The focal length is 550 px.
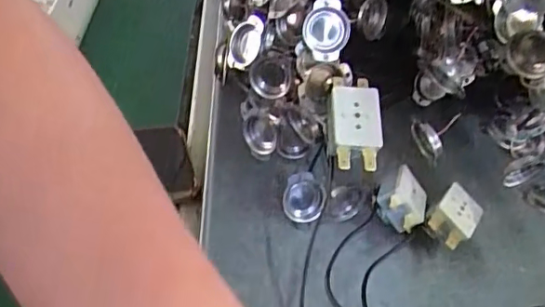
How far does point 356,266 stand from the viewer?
0.346 m

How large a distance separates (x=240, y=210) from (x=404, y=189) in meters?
0.105

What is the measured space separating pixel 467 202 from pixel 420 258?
47 mm

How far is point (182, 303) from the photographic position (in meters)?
0.153

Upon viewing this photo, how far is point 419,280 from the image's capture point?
344 millimetres

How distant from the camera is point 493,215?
1.344ft

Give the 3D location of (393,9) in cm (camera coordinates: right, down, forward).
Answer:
(8.9, -10.5, 40.3)

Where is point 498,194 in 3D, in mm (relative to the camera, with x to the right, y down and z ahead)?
(172, 31, 418)

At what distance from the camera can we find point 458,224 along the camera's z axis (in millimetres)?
346

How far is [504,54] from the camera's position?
0.315m

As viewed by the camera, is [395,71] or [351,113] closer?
[351,113]

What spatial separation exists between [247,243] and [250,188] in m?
0.043

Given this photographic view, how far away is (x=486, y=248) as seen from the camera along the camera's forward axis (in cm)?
37.5

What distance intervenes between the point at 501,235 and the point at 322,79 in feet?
0.564

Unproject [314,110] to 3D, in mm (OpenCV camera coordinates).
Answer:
(28, -28, 359)

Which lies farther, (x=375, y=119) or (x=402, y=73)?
(x=402, y=73)

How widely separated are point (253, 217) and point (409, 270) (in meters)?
0.105

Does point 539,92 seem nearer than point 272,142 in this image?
Yes

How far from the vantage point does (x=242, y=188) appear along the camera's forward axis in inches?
14.32

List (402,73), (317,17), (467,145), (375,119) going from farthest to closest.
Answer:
(402,73) → (467,145) → (317,17) → (375,119)

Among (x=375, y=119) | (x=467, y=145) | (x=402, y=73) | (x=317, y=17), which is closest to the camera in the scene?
(x=375, y=119)

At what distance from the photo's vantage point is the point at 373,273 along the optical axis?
33.2cm
